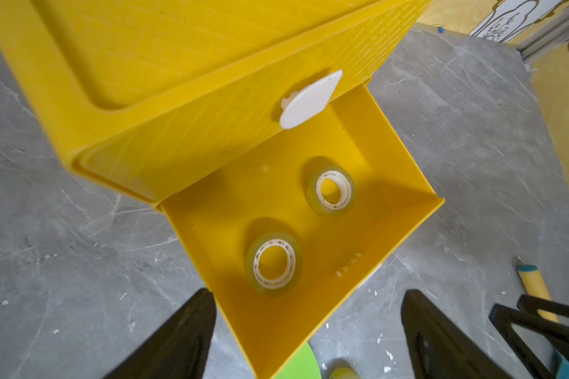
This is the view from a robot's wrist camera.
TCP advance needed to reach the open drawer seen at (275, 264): 83 mm.
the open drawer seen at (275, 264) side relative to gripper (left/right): Left.
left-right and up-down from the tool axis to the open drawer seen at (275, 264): Left by 26 mm, down by 70 mm.
